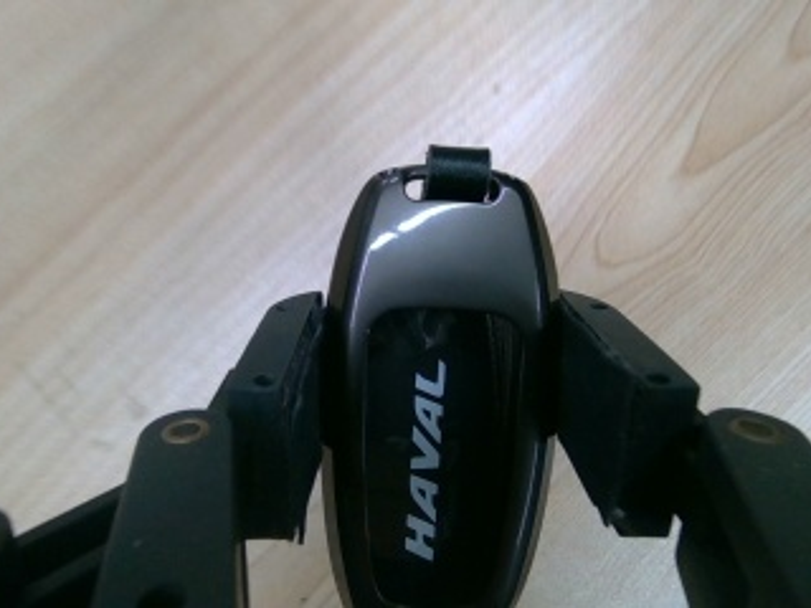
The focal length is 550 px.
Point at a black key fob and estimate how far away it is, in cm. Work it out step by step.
Pixel: (437, 437)
Endpoints: (325, 374), (540, 380)
Span in the image = sqrt((540 - 325)**2 + (380 - 374)**2) = 215 px
Real span ~ 3.7 cm
Distance = focal length * real span / span in the image = 550 * 3.7 / 215 = 9.5 cm
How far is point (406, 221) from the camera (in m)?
0.094
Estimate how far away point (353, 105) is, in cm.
19.0
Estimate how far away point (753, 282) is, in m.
0.179
